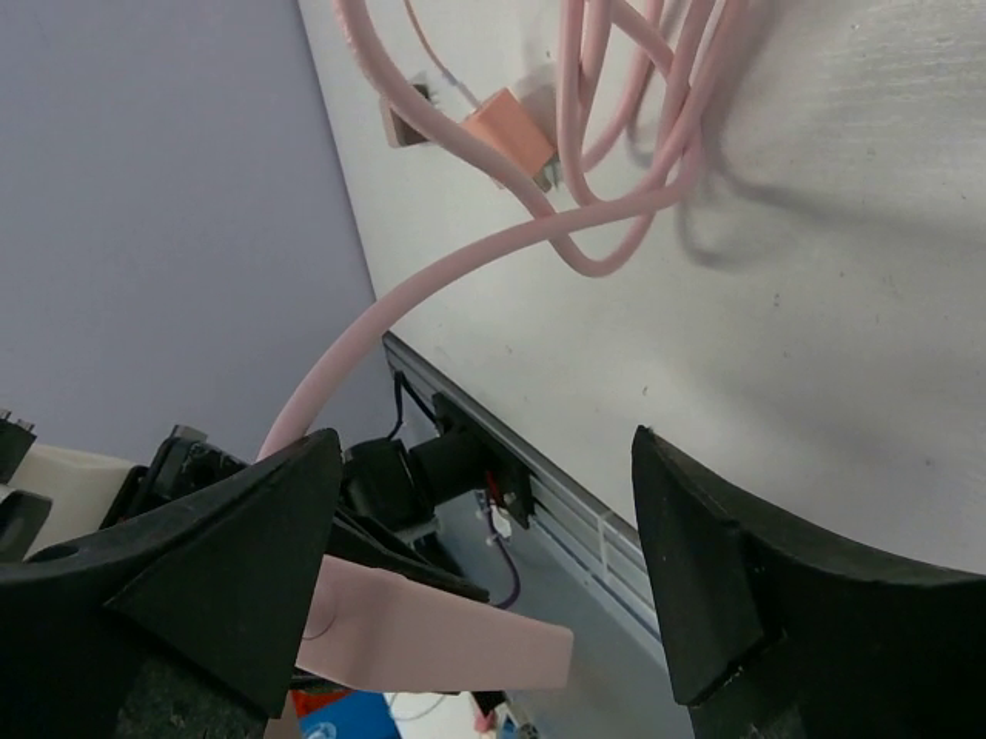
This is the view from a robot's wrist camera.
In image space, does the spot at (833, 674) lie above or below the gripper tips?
Below
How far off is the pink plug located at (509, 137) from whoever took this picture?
Roughly 31.0 cm
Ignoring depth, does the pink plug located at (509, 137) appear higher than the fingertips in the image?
Yes
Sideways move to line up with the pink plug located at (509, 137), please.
Right by 0.6 cm
